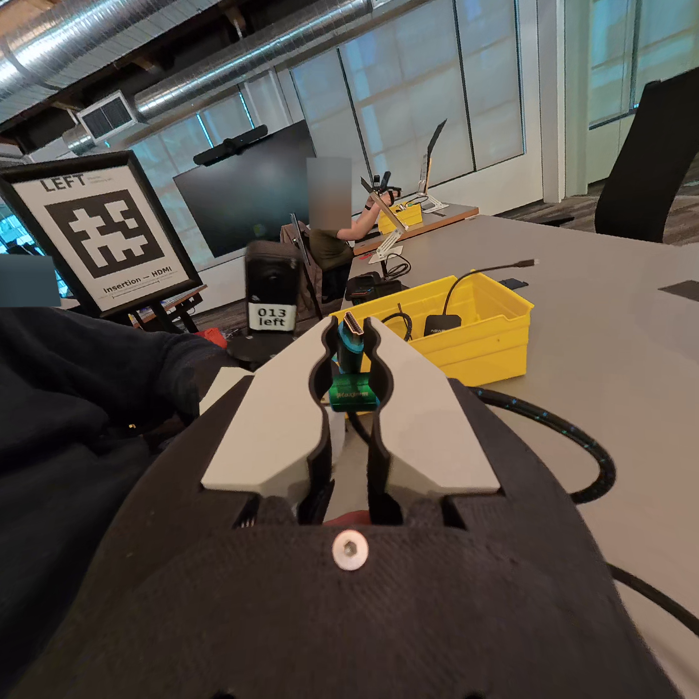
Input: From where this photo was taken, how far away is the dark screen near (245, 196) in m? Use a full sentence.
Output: Relative to the camera, the dark screen near (245, 196) sits at a depth of 3.410 metres.
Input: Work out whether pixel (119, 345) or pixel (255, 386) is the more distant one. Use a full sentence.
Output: As for pixel (119, 345) and pixel (255, 386), the farther away is pixel (119, 345).
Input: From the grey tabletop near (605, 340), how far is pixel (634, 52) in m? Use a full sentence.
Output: In the real scene, the grey tabletop near (605, 340) and pixel (634, 52) are separated by 5.816 metres, point to point.
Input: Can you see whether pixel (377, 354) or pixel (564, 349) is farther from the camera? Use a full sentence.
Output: Between pixel (377, 354) and pixel (564, 349), the more distant from the lens is pixel (564, 349).
